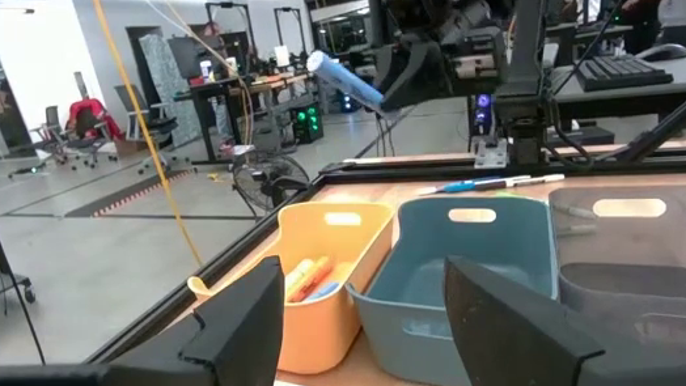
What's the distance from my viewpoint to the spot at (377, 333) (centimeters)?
31.7 centimeters.
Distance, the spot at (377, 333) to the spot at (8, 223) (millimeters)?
4220 millimeters.
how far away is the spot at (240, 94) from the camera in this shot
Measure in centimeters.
373.2 centimeters.
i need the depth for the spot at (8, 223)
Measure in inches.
134.4 inches.
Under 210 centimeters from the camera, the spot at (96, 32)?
Nope.
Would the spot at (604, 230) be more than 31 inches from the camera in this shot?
Nope.
